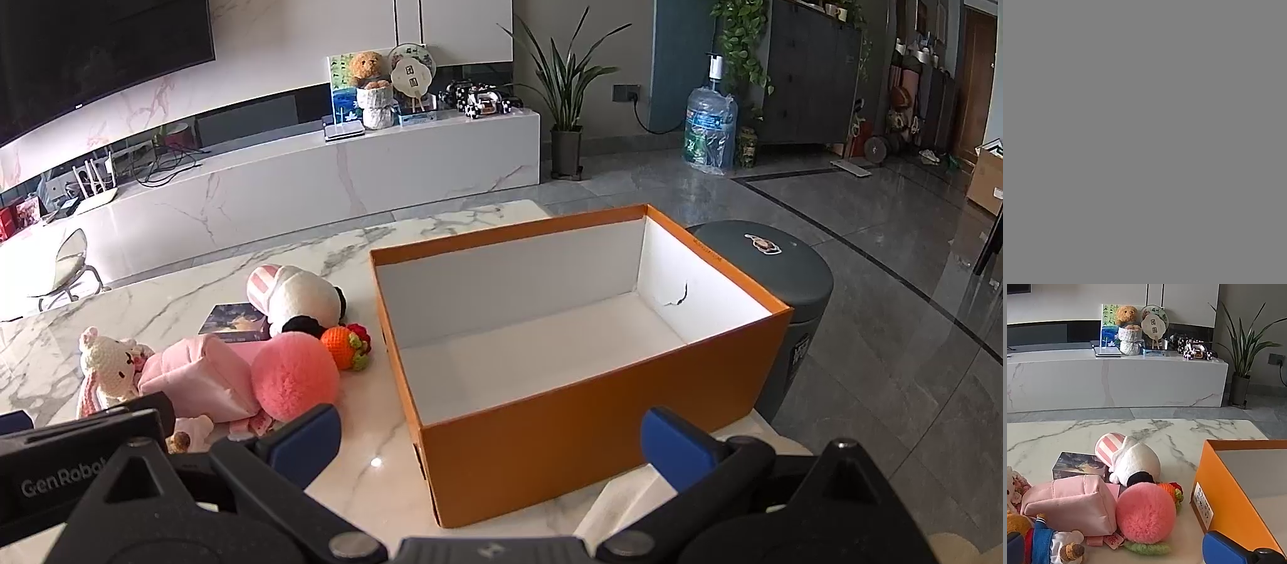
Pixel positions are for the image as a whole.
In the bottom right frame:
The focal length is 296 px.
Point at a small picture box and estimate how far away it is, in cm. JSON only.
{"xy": [1078, 464], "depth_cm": 49.5}
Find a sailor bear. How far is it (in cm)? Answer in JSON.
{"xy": [1042, 544], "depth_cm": 31.4}
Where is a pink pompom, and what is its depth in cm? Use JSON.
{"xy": [1145, 513], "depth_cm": 34.5}
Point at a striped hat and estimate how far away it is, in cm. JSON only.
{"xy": [1109, 449], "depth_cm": 46.4}
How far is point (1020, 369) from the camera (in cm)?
151.7
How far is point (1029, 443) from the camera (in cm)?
59.2
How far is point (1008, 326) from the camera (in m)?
1.61
